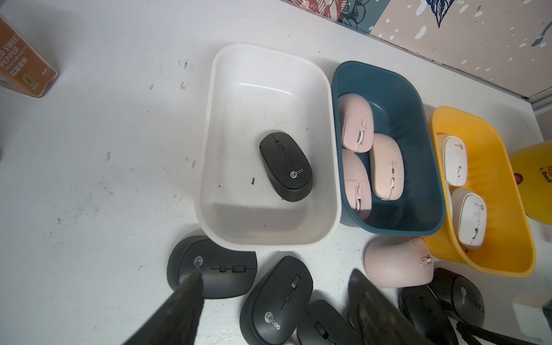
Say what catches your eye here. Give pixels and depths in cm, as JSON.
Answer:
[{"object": "white rectangular plastic box", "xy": [268, 83], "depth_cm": 31.9}]

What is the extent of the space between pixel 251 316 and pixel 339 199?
0.499 feet

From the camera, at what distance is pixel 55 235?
20.4cm

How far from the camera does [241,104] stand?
0.996ft

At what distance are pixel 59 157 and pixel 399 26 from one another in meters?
0.671

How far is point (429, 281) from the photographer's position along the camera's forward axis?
0.275 meters

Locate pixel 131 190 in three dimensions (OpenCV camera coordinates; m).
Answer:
(-0.173, 0.024, 0.234)

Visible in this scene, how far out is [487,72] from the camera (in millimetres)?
533

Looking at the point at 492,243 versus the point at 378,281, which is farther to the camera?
the point at 492,243

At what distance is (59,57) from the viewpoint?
0.843 feet

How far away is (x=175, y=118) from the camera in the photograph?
0.273 m

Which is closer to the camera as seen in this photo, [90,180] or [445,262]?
[90,180]

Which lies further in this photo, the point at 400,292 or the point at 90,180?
the point at 400,292

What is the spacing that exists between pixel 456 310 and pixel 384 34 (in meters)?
0.538

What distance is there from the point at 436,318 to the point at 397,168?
0.644 ft

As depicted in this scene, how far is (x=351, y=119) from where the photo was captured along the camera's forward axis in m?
0.311

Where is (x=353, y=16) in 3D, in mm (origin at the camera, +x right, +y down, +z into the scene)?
(185, -335, 455)

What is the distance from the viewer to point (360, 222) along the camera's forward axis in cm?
22.6
